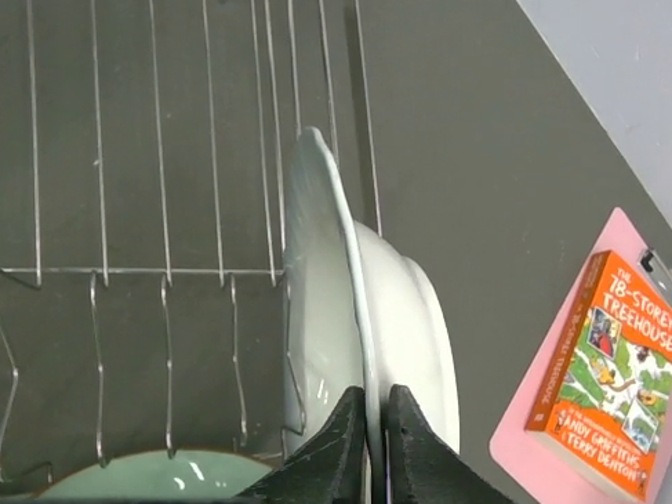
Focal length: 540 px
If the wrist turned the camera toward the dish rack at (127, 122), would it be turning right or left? left
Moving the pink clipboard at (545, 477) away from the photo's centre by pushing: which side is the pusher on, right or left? left
